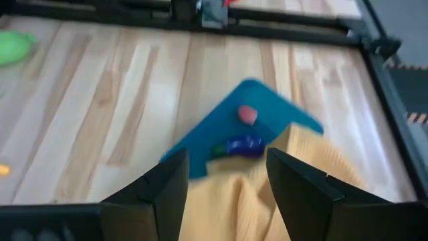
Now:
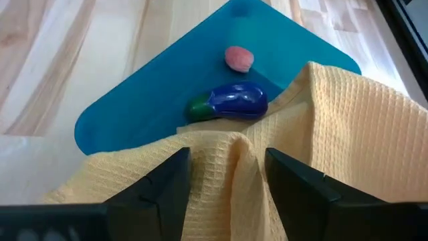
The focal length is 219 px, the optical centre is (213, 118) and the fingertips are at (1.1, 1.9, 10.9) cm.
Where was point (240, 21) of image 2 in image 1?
[248, 91]
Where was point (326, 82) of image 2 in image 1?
[296, 142]
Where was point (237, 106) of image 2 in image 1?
[243, 150]
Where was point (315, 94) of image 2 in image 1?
[289, 149]
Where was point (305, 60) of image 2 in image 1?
[289, 119]
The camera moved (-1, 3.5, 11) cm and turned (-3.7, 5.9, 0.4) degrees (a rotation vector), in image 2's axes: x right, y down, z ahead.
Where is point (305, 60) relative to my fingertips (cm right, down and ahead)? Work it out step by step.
In image 1: (289, 119)
Lens distortion: small
With the camera's turn undone = (289, 119) rotated by (3.7, -5.9, -0.4) degrees = (265, 105)
Shift in y = 105 − 60 = 45 px
Pixels from centre = 105 − 118 = -13 px
Depth = (focal length × move down − pixels from centre × move ahead) / shift = (219 × 3.5 − (-13) × 11) / 45 = (766.5 − (-143)) / 45 = 909.5 / 45 = 20.2 cm
Right of the camera = (x − centre x) × depth / focal length = (305 − 213) × 20.2 / 219 = 8.5 cm
Down from the camera = (y − centre y) × depth / focal length = (60 − 118) × 20.2 / 219 = -5.3 cm
From the fingertips = (right, down, depth) − fingertips = (8.5, -5.3, 20.2) − (1.1, 1.9, 10.9) = (7.4, -7.2, 9.3) cm
Is that point where the fingertips would close? no
